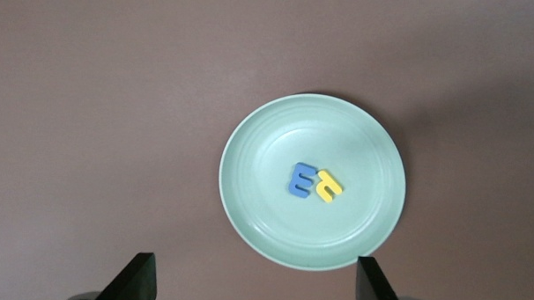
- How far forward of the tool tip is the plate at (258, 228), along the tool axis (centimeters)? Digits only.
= 23.3
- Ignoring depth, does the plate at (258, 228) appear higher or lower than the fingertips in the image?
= Higher
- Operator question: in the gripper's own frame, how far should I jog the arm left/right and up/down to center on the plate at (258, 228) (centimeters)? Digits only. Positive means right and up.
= -1.3, -5.7
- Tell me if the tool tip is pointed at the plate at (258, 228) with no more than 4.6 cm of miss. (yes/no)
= No
